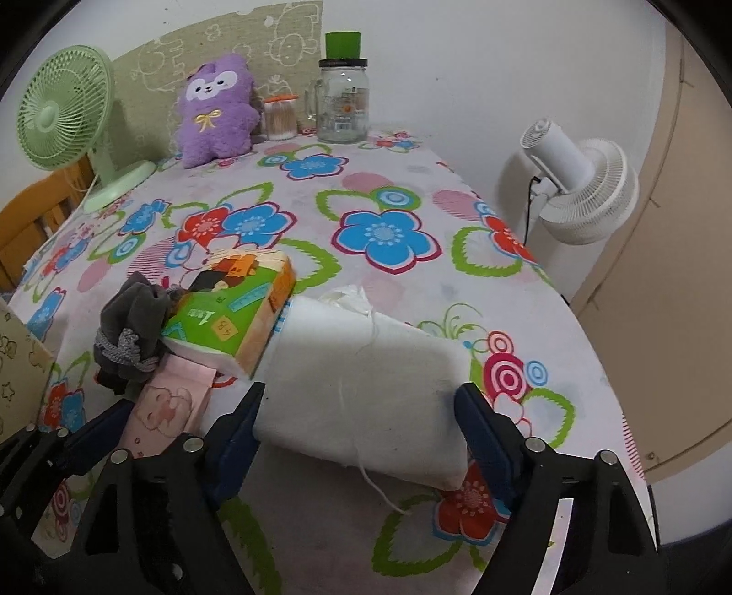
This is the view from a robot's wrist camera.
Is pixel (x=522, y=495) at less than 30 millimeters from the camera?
No.
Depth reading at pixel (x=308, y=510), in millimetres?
About 93 millimeters.
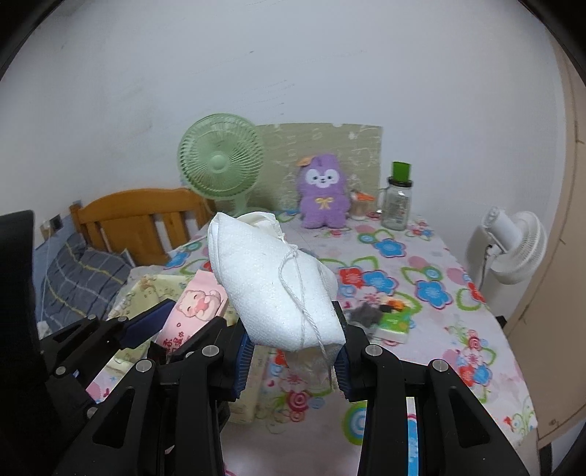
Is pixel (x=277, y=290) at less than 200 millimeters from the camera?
Yes.
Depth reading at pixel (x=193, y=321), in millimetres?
About 144 millimeters.
